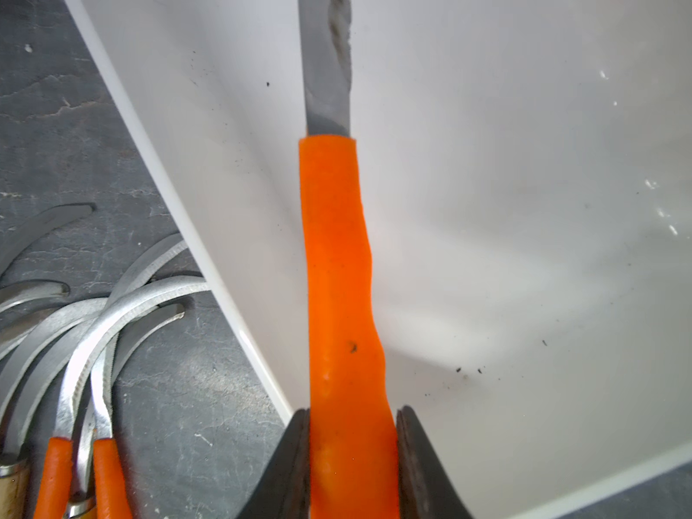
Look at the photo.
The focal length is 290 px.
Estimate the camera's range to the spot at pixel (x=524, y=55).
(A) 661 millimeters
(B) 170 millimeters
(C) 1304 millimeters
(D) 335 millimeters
(B) 170 millimeters
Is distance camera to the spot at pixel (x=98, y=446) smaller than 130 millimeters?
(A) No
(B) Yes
(A) No
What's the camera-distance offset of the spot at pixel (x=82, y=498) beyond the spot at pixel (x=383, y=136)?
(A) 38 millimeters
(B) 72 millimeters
(A) 38 millimeters
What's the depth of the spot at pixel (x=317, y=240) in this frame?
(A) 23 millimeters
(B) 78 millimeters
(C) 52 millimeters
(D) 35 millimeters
(B) 78 millimeters
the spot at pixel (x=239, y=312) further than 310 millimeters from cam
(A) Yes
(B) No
(B) No
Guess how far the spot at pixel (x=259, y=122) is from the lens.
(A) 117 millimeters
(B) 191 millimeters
(B) 191 millimeters
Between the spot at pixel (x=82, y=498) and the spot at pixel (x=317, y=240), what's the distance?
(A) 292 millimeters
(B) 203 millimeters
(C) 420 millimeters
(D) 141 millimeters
(A) 292 millimeters
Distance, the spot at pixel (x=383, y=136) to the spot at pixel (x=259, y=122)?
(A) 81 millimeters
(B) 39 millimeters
(A) 81 millimeters
